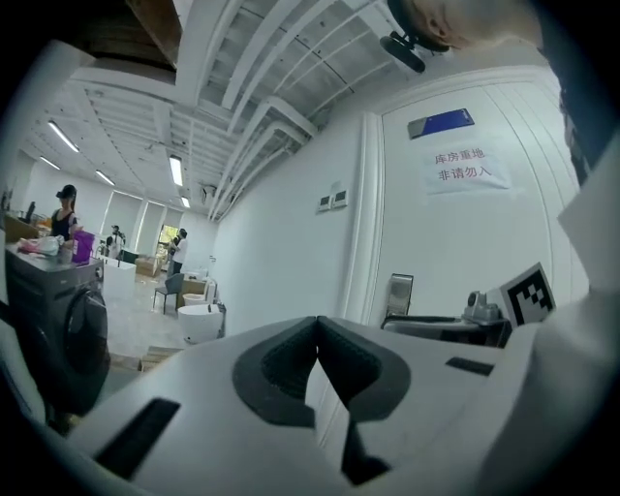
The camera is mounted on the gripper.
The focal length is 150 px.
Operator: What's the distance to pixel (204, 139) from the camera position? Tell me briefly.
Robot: From the viewpoint of this photo, pixel (204, 139) is 60.4 inches away.
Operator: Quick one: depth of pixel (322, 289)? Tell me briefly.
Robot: From the lens, pixel (322, 289) is about 26.5 inches away.
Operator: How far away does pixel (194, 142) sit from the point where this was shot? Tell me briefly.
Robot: Looking through the camera, pixel (194, 142) is about 60.9 inches away.
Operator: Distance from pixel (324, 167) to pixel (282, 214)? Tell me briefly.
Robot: From pixel (282, 214) to pixel (324, 167) it is 19.8 inches.
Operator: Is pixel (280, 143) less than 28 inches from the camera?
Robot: no
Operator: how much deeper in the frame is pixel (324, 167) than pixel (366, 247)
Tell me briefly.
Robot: With pixel (366, 247) set to zero depth, pixel (324, 167) sits at 14.0 inches.
